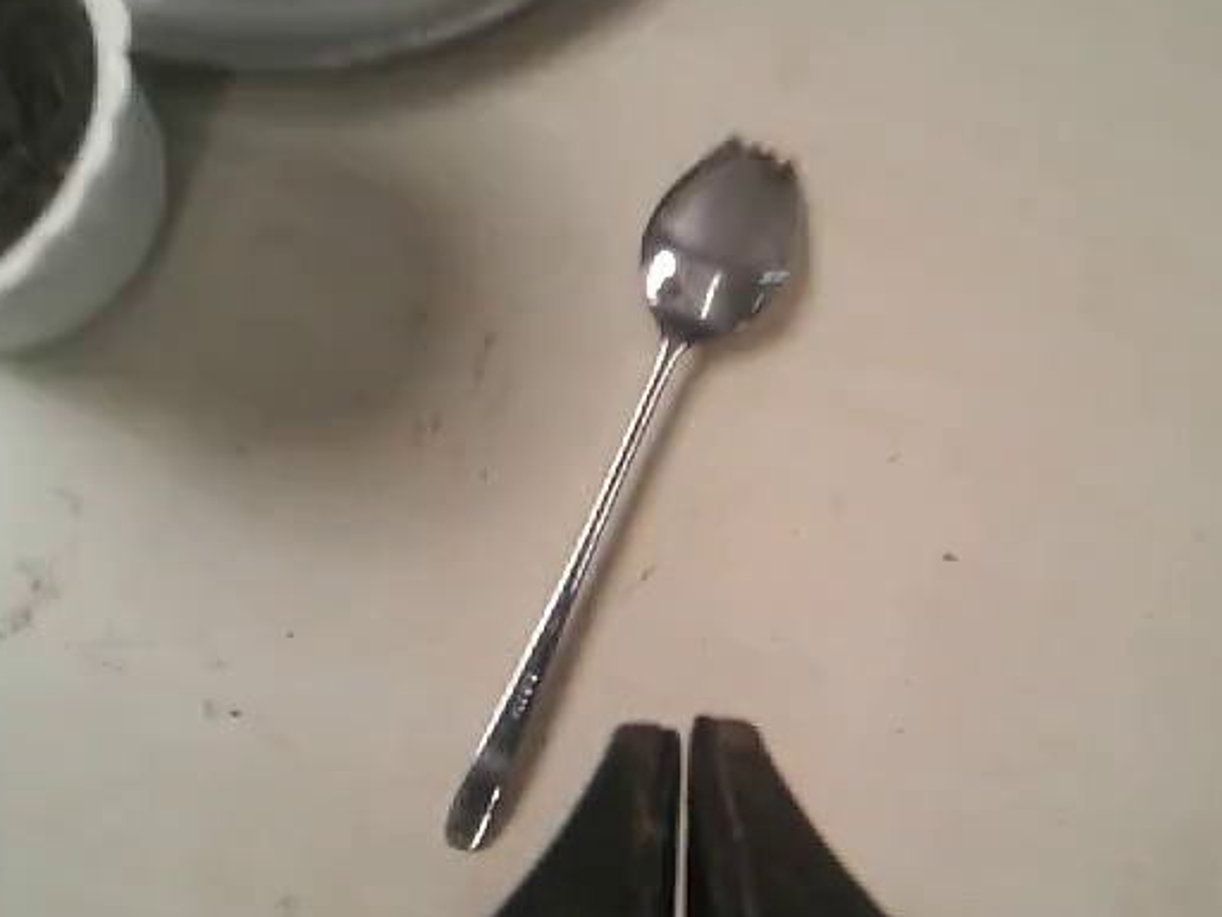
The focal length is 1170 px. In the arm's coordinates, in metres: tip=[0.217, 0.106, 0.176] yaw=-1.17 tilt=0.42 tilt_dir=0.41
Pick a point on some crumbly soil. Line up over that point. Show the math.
Crumbly soil: at (13, 46)
Where the gripper would land: (675, 653)
Error right in the image ≈ -0.156 m
Error up in the image ≈ 0.140 m
Image right, in the arm's axes = (cos(yaw), sin(yaw)) = (cos(-1.17), sin(-1.17)) = (0.390, -0.921)
Image up, in the arm's axes = (-sin(yaw), cos(yaw)) = (0.921, 0.390)
Move = error right × image right + error up × image up = -0.156 × (0.390, -0.921) + 0.140 × (0.921, 0.390) = (0.068, 0.198) m
Goal = tip + move = (0.217, 0.106) + (0.068, 0.198) = (0.285, 0.304) m
Length of the move = √(0.068² + 0.198²) = 0.209 m
Lined up to begin with (within 0.02 m)? 0.209 ≥ 0.02, so no
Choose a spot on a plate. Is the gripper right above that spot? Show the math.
Plate: at (225, 17)
Where the gripper would land: (675, 653)
Error right in the image ≈ -0.129 m
Error up in the image ≈ 0.173 m
Image right, in the arm's axes = (cos(yaw), sin(yaw)) = (cos(-1.17), sin(-1.17)) = (0.390, -0.921)
Image up, in the arm's axes = (-sin(yaw), cos(yaw)) = (0.921, 0.390)
Move = error right × image right + error up × image up = -0.129 × (0.390, -0.921) + 0.173 × (0.921, 0.390) = (0.109, 0.186) m
Goal = tip + move = (0.217, 0.106) + (0.109, 0.186) = (0.326, 0.292) m
Length of the move = √(0.109² + 0.186²) = 0.216 m
Lined up (within 0.02 m)? 0.216 ≥ 0.02, so no
